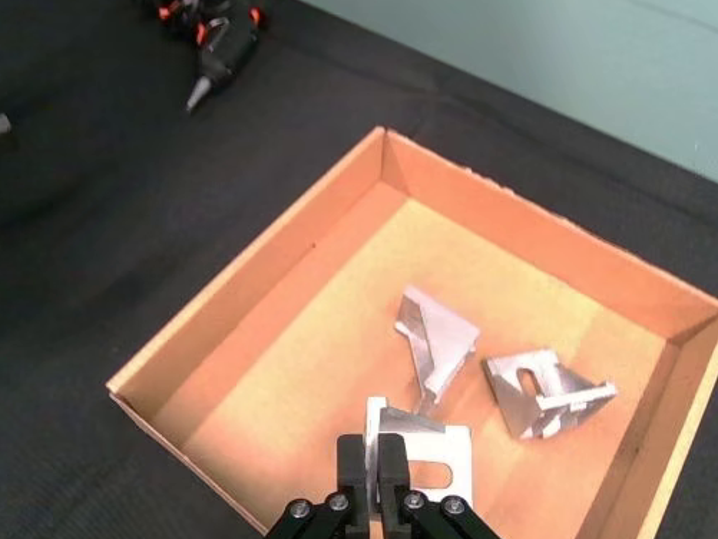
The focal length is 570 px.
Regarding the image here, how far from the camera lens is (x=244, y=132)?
1.209 ft

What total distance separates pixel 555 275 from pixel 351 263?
11.2cm

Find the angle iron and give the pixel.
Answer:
(419, 440)

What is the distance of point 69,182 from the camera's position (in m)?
0.335

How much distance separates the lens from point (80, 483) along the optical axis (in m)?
0.242

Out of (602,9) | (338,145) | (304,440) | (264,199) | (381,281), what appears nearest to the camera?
(304,440)

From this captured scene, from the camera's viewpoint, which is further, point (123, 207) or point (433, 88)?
point (433, 88)

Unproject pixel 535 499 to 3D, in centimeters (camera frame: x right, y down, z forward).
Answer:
(7.6, 10.0, 25.2)

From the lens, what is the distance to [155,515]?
238mm

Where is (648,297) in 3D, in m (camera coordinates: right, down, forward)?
(0.145, 0.014, 0.291)

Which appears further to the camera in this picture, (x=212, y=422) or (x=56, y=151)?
(x=56, y=151)

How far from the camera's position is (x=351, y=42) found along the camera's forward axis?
16.74 inches

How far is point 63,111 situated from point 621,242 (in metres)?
0.367

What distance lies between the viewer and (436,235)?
329mm

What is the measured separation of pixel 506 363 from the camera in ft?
0.915

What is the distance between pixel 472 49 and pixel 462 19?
0.134 ft

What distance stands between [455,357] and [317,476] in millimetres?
80

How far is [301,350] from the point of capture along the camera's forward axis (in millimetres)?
284
